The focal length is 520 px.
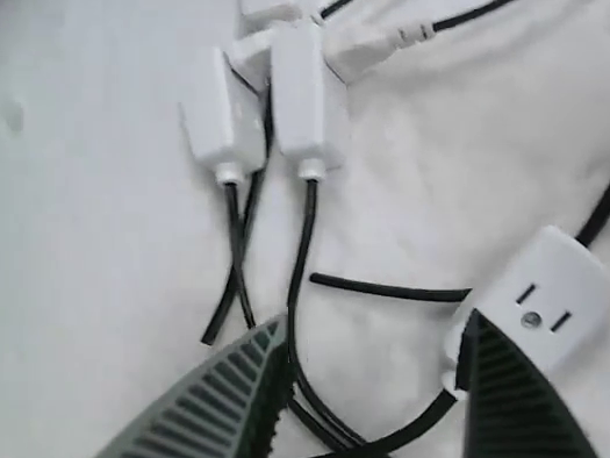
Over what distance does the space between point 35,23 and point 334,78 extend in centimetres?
21.7

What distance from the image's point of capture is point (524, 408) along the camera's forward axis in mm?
91

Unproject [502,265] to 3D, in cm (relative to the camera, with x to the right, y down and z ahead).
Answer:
(6.5, 1.2, 17.0)

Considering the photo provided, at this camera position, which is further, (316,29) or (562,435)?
(316,29)

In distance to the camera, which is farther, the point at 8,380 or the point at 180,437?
the point at 8,380

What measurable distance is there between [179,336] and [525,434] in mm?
165

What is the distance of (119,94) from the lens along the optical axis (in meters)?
0.27

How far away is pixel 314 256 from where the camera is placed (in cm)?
20.3

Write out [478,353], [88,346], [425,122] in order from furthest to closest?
[88,346], [425,122], [478,353]

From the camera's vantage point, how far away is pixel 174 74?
0.26 metres

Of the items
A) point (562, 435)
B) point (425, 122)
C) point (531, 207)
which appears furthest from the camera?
point (425, 122)

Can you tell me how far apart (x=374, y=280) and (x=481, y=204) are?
0.05 meters

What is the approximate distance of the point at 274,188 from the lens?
21.7 cm

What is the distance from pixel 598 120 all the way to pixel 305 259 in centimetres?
10.9

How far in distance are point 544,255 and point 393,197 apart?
0.06 meters

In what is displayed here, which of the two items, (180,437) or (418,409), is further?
(418,409)

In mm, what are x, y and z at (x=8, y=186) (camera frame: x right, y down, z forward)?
(-162, -23, 295)

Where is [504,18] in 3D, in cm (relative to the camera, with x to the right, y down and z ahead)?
(7.2, -7.6, 18.7)

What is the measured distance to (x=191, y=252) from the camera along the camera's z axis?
23.0cm

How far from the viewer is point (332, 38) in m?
0.19

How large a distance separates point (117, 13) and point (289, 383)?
0.24 meters

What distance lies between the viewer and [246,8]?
21.9 centimetres

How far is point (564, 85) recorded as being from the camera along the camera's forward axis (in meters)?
0.17
